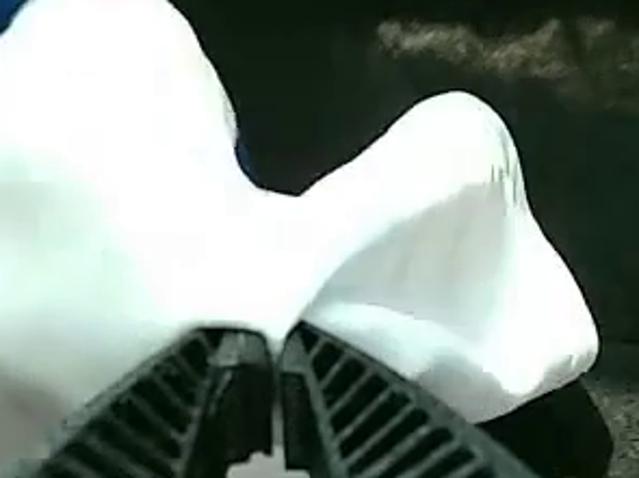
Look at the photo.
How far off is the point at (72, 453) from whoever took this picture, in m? 0.106 meters or so.
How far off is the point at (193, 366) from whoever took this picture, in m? 0.127 meters or so.
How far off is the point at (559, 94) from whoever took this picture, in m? 0.346 meters or so.
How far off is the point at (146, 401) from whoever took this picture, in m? 0.118 meters or so.
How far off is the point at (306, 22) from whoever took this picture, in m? 0.361 meters or so.
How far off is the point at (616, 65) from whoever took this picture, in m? 0.344 meters or so.
